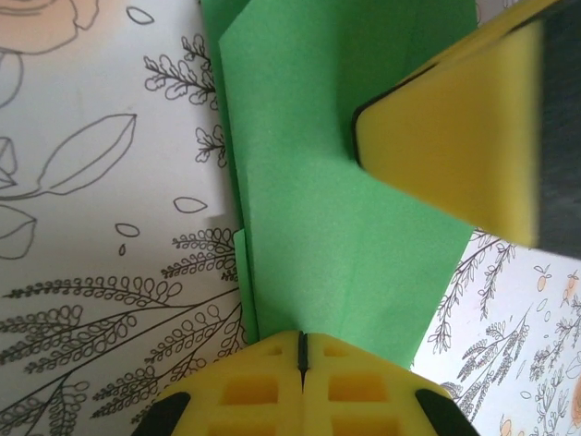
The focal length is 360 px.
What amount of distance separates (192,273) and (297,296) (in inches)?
1.08

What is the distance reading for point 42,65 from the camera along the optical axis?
60mm

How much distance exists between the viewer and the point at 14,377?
62 millimetres

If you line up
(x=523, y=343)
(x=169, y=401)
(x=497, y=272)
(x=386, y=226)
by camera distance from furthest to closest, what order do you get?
1. (x=523, y=343)
2. (x=497, y=272)
3. (x=386, y=226)
4. (x=169, y=401)

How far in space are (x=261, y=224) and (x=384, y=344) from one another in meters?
0.061

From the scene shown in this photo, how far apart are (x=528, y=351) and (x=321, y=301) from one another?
0.147m

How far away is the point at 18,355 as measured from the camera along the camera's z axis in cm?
6.3

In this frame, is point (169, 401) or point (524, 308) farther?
point (524, 308)

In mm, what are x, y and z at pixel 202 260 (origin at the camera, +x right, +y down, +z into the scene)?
(-19, 9, 79)

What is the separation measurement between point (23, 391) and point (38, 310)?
0.014 meters

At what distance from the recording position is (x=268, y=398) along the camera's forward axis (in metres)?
0.071

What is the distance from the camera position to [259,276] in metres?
0.086

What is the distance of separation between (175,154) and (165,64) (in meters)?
0.018

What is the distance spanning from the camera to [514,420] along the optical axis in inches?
6.99

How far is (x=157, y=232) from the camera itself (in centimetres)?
7.3

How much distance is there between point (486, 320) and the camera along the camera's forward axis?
15.1 cm

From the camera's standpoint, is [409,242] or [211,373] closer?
[211,373]

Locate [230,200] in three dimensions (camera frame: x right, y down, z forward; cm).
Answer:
(-1.4, -0.4, 8.2)

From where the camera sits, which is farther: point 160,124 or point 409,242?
point 409,242

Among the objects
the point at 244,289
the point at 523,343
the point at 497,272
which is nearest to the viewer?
the point at 244,289

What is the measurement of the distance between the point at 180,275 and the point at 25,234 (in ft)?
0.093

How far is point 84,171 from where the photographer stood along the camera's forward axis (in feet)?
0.214

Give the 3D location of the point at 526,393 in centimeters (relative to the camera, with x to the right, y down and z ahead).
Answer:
(12.1, 9.0, 18.1)
